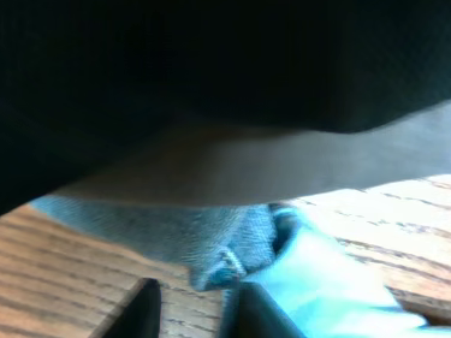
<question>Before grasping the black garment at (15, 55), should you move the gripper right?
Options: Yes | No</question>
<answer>No</answer>
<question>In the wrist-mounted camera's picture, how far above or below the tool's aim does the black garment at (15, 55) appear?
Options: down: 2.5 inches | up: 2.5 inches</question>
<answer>up: 2.5 inches</answer>
